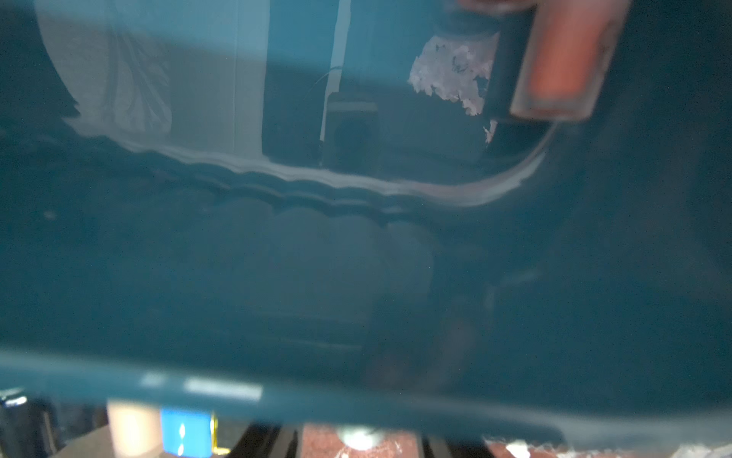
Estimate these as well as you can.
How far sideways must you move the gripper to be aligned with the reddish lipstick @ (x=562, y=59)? 4.9 cm right.
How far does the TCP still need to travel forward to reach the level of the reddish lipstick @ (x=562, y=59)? About 1.2 cm.
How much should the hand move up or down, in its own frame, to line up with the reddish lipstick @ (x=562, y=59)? 9.5 cm up.
